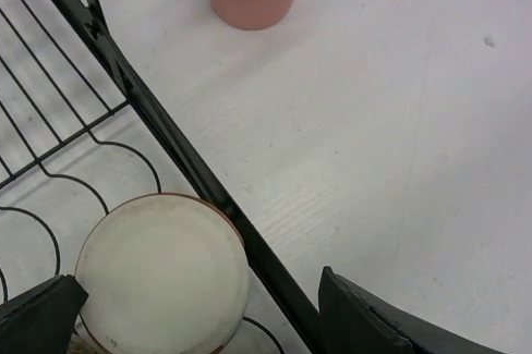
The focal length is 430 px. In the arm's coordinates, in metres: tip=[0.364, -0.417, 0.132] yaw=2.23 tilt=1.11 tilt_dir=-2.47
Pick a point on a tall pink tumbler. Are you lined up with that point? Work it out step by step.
Tall pink tumbler: pixel (252, 0)
Where the gripper would land if it went straight down: (194, 308)
Offset right in the image ≈ 0.030 m
Offset up in the image ≈ 0.196 m
Image right, in the arm's axes = (cos(yaw), sin(yaw)) = (cos(2.23), sin(2.23)) = (-0.612, 0.790)
Image up, in the arm's axes = (-sin(yaw), cos(yaw)) = (-0.790, -0.612)
Move = offset right × image right + offset up × image up = 0.030 × (-0.612, 0.790) + 0.196 × (-0.790, -0.612) = (-0.173, -0.096) m
Goal = tip + move = (0.364, -0.417) + (-0.173, -0.096) = (0.191, -0.513) m
Length of the move = √((-0.173)² + (-0.096)²) = 0.198 m
Lined up (within 0.02 m)? 0.198 ≥ 0.02, so no
